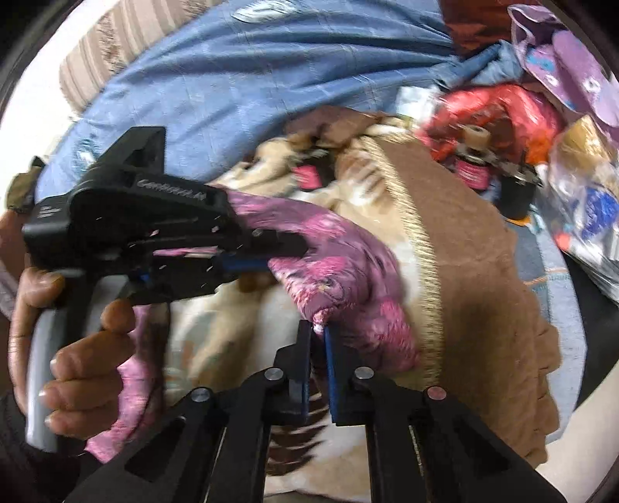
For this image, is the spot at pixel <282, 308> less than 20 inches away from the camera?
yes
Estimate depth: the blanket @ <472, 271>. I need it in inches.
About 6.8 inches from the camera.
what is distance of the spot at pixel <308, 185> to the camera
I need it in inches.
That's 13.3 inches.
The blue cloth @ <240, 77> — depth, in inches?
That's 13.2 inches.
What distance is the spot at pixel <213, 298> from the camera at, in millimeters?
Depth: 253 millimeters.
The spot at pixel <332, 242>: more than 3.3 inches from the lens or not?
yes
